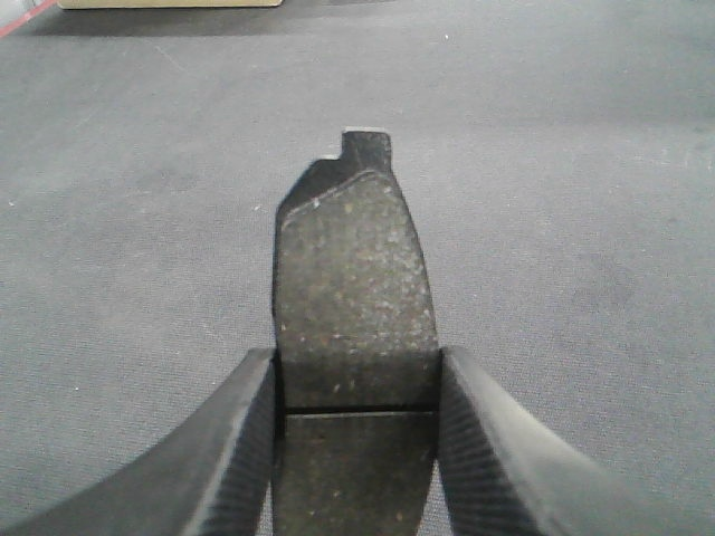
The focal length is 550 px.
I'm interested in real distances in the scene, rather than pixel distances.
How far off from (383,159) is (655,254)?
0.400m

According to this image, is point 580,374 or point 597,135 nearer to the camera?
point 580,374

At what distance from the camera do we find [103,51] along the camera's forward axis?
89.3 cm

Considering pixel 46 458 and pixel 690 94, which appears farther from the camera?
pixel 690 94

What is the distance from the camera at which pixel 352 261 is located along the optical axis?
111 mm

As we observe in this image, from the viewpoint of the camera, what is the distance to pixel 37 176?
0.634 meters

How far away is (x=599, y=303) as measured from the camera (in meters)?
0.412

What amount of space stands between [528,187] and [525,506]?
48.3 centimetres

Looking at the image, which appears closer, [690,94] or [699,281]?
[699,281]

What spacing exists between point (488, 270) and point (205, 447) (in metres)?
0.389

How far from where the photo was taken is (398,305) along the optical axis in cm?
11.4

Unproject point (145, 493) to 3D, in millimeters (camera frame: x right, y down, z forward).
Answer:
(-26, 30, 69)

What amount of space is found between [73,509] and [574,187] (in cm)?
51.2

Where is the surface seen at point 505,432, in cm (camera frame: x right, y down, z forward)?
(2.3, 2.8, 8.6)

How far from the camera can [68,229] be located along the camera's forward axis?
554 millimetres

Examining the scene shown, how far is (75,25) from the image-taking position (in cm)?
100.2

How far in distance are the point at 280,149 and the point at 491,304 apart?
31.1 centimetres

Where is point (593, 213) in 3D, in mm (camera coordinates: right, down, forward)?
(206, -31, 482)

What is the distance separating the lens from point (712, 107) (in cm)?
58.0

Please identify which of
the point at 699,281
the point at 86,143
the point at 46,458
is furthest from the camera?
the point at 86,143

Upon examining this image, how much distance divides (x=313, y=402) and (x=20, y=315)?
455mm

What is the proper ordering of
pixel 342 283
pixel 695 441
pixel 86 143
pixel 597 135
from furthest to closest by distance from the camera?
pixel 86 143
pixel 597 135
pixel 695 441
pixel 342 283

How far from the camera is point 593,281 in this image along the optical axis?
42.7cm
